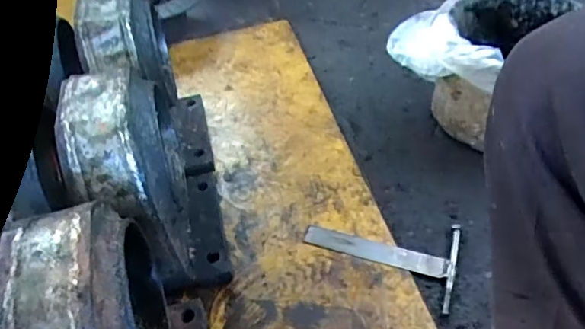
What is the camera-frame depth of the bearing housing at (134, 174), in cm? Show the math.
Opposite edges: (129, 67), (165, 287)
True size across the view: about 32.2 cm
Size in pixels = sqrt((165 - 129)^2 + (287 - 67)^2) = 223 px
Focal length: about 490 px
Depth = focal length * true size / size in pixels = 490 * 32.2 / 223 = 70.8 cm
